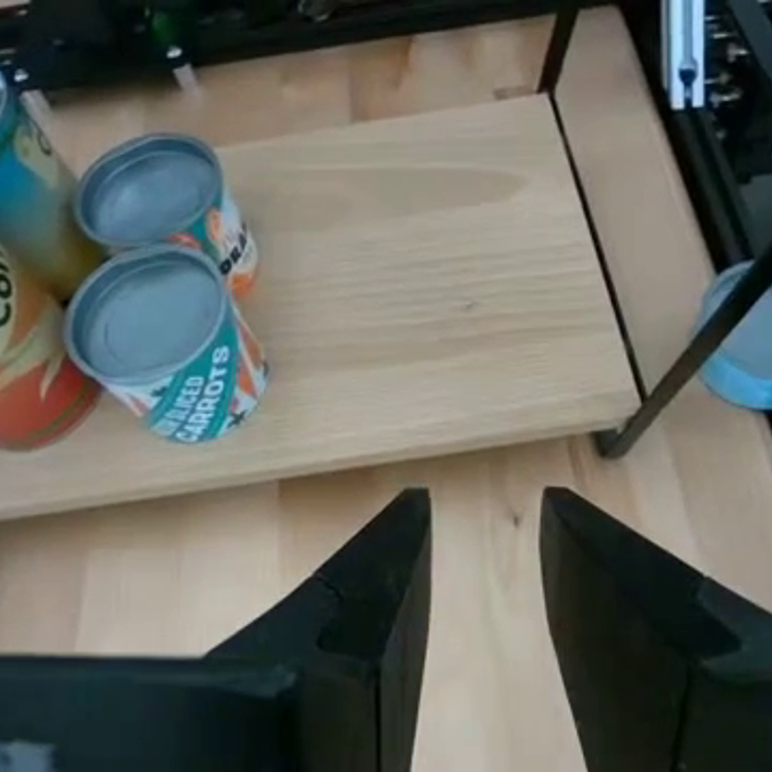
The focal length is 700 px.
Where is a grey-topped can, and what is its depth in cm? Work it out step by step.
Location: (161, 342)
Endpoints: (96, 270), (254, 409)
Size in pixels = sqrt((254 - 96)^2 + (409 - 270)^2) = 210 px
Physical size: about 8.4 cm
Depth = focal length * physical size / size in pixels = 700 * 8.4 / 210 = 28.0 cm
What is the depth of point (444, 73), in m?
0.461
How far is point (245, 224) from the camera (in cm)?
35.8
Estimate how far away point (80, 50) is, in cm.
46.5
